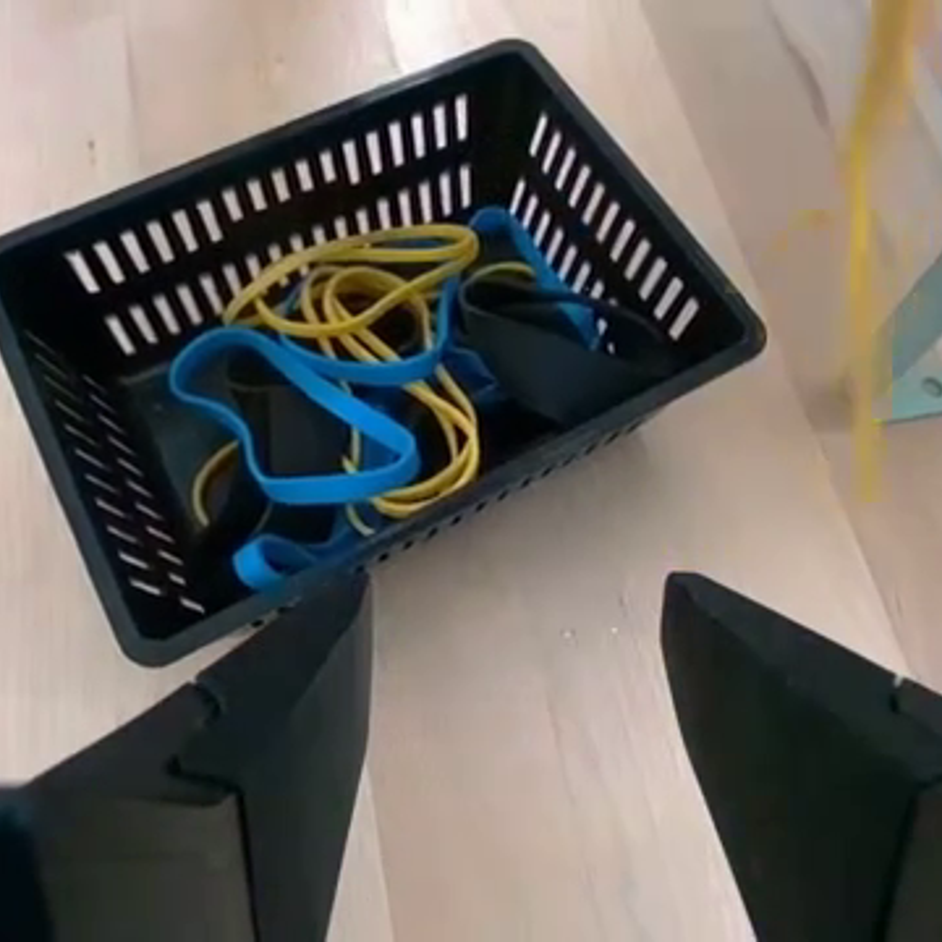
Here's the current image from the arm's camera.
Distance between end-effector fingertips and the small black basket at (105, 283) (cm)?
16.4 cm
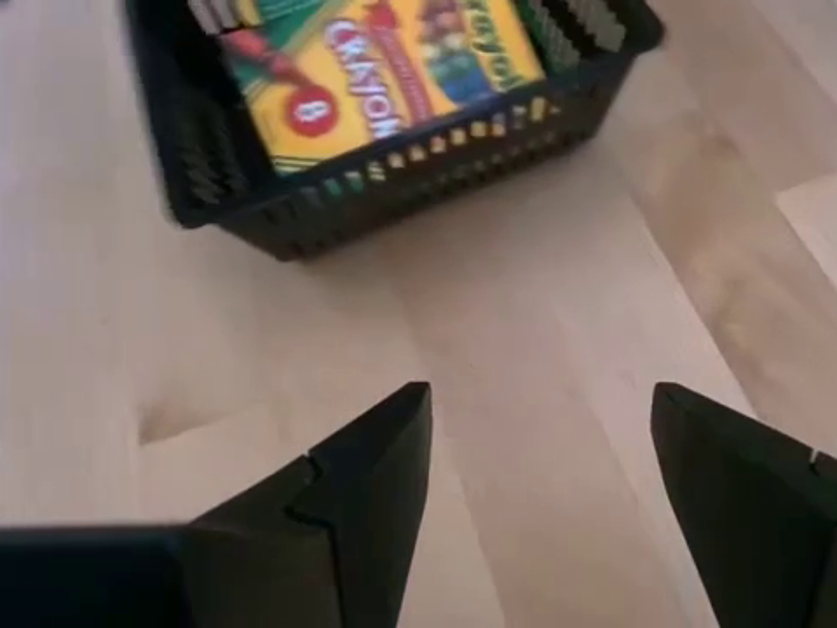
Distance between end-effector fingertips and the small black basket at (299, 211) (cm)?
10.6 cm
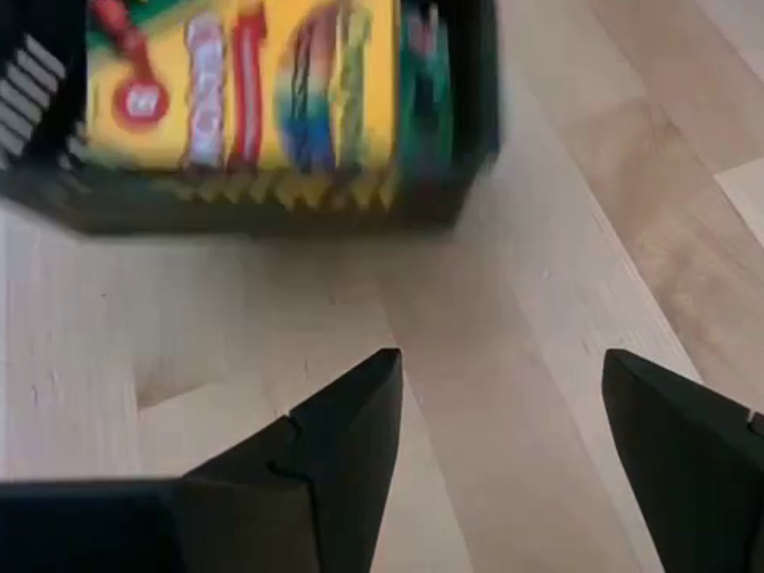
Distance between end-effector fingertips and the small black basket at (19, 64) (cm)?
18.0 cm
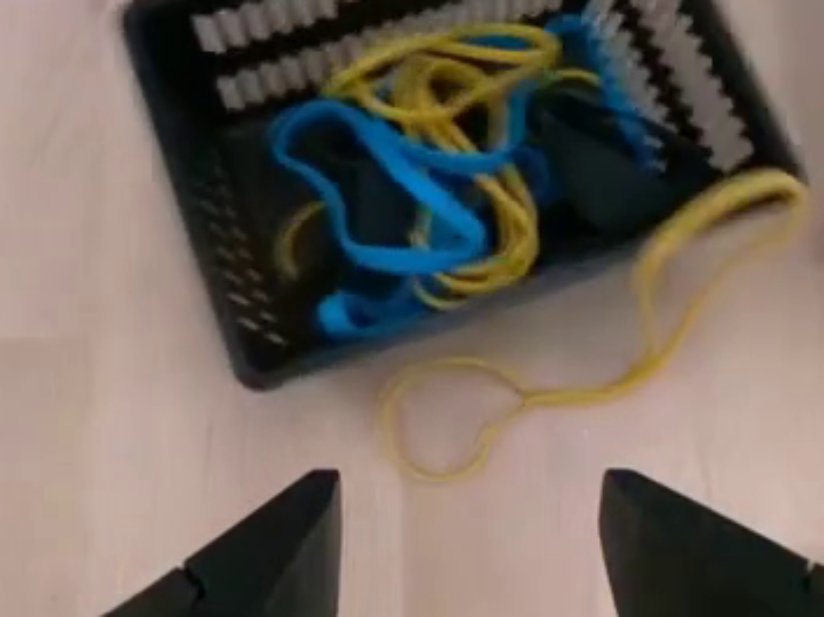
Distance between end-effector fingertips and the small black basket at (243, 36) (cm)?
17.2 cm
